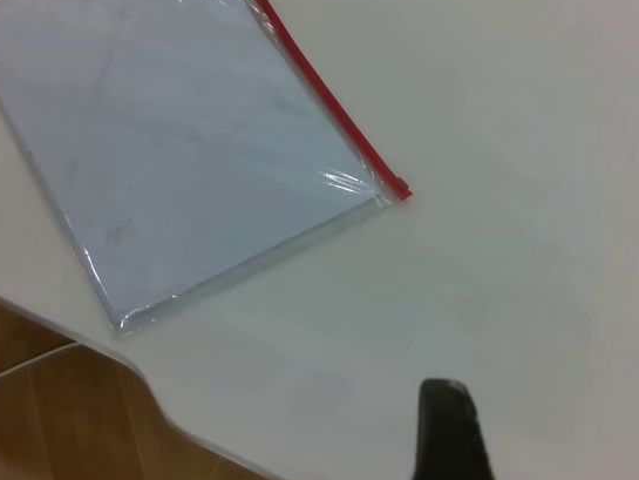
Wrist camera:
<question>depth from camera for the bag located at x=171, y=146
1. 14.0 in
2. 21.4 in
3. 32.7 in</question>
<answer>2</answer>
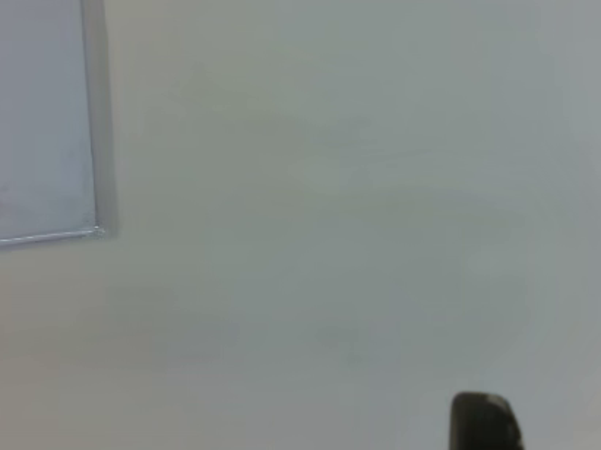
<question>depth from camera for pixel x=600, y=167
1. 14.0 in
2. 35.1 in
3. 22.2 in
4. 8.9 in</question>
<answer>3</answer>
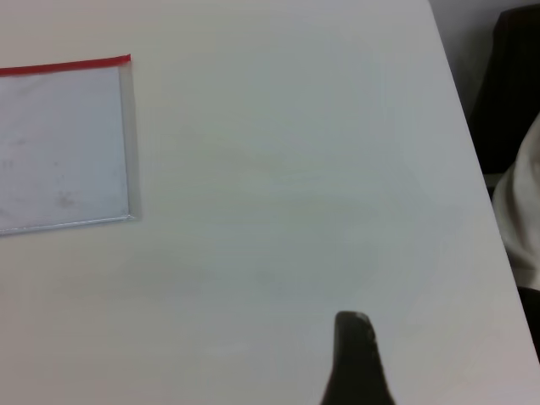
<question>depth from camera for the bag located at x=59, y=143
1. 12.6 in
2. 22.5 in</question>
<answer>2</answer>
